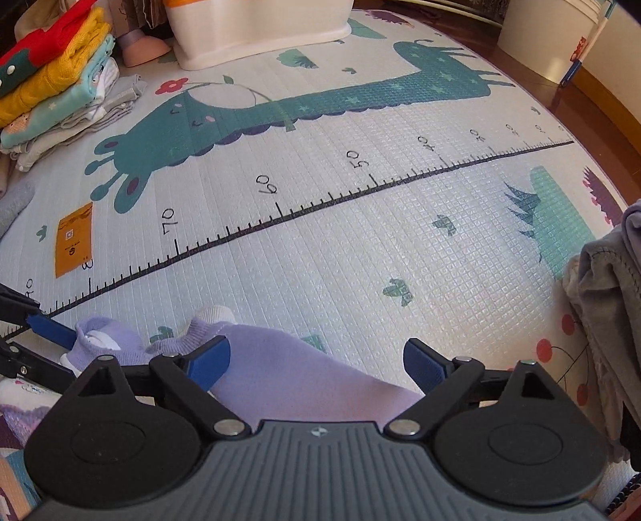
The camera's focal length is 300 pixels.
At what distance from the camera does the point at (304, 33) appear? -> Approximately 17.8 inches
Say which is nearer to the lens: the point at (393, 297) or the point at (282, 128). -> The point at (393, 297)
What's the additional depth of the point at (481, 95) compared with the point at (223, 207)? -> Approximately 5.7 inches
What is the distance between the camera and the point at (561, 198)? -> Approximately 12.2 inches
